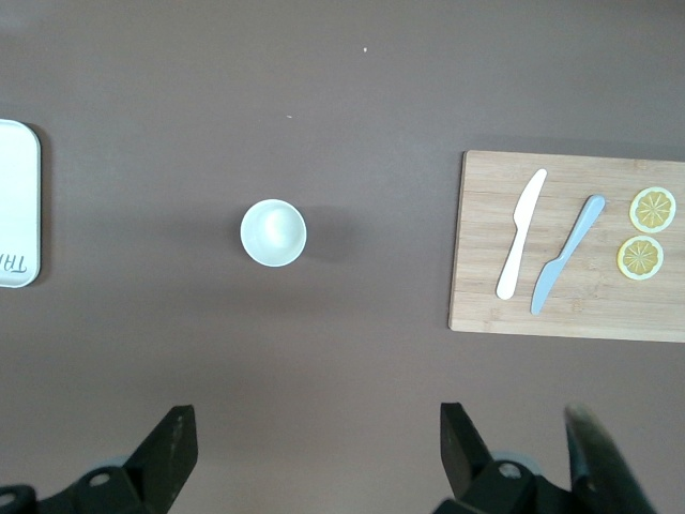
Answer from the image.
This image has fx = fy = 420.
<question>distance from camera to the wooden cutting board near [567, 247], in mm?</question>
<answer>Looks like 535 mm.</answer>
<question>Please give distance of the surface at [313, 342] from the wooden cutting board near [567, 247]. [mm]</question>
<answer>359 mm or so.</answer>
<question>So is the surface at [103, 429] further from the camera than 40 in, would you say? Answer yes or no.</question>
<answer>No</answer>
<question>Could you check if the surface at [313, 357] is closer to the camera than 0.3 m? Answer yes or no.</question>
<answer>No</answer>
